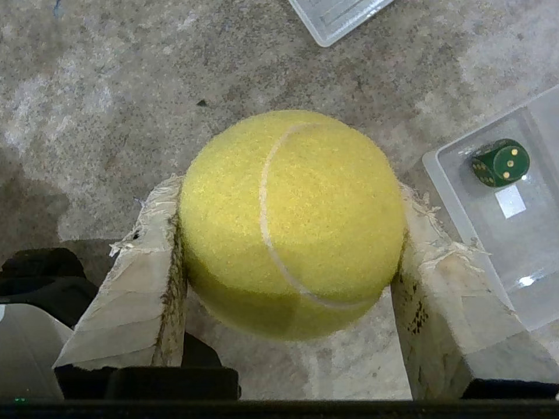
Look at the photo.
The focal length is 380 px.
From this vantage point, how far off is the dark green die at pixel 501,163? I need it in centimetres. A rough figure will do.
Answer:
49 centimetres.
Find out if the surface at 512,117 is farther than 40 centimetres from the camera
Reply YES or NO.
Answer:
YES.
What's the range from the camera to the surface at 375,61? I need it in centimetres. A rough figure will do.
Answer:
53 centimetres.
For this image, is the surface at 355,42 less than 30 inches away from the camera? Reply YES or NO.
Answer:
YES.
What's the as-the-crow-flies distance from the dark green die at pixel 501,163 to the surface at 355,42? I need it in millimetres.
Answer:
248 millimetres.
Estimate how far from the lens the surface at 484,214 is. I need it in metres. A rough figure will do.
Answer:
0.56 metres.
